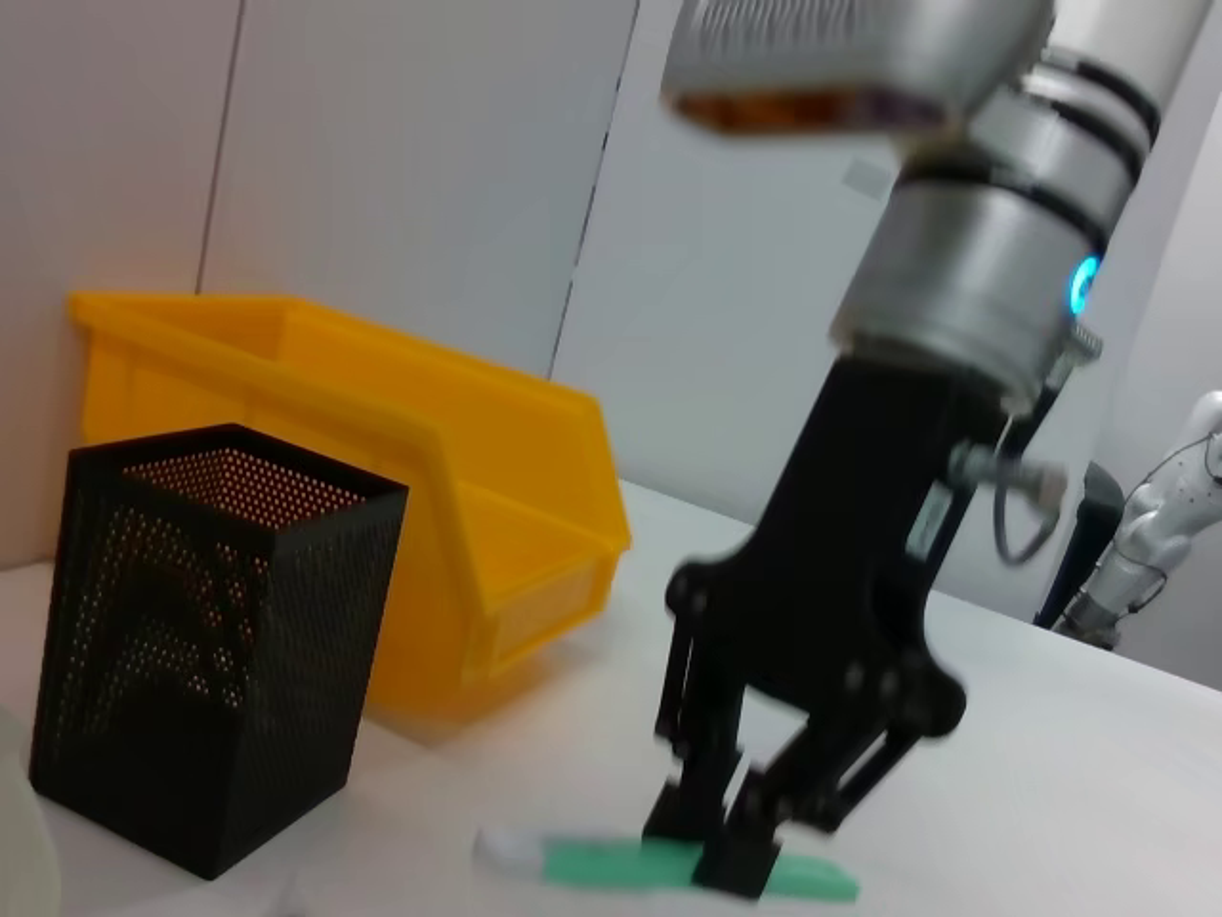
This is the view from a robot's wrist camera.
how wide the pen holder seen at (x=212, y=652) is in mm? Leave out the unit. 100
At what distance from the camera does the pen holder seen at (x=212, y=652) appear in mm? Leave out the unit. 327
